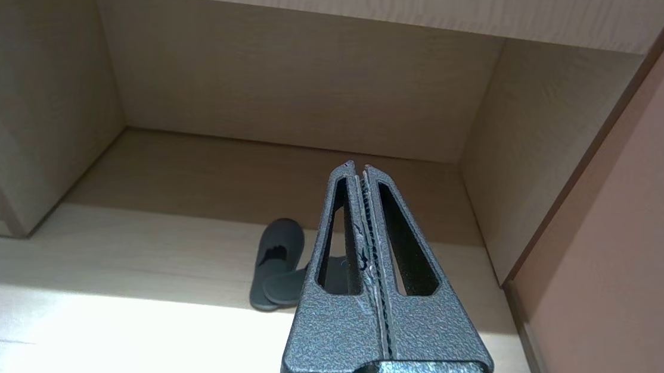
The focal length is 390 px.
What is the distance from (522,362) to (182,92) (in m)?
1.222

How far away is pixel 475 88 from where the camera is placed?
1210mm

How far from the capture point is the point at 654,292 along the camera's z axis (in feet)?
1.796

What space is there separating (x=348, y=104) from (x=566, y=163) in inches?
27.25

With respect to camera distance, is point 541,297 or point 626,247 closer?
point 626,247

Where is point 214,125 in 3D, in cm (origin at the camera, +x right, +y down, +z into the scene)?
(-41.1, -21.3, 132.8)

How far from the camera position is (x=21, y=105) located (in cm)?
86.4

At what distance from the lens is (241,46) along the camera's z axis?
3.802 feet

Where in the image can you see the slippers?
(282, 264)

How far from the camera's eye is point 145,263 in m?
0.925

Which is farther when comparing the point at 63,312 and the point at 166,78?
the point at 166,78

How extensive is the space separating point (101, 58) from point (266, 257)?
31.39 inches

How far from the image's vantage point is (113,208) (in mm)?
1049

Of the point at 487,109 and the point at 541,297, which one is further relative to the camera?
the point at 487,109

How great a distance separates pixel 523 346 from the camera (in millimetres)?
843

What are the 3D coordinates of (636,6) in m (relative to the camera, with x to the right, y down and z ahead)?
(0.433, -0.256, 0.542)

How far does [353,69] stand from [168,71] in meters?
0.587

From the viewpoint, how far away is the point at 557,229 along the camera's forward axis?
78.2 centimetres
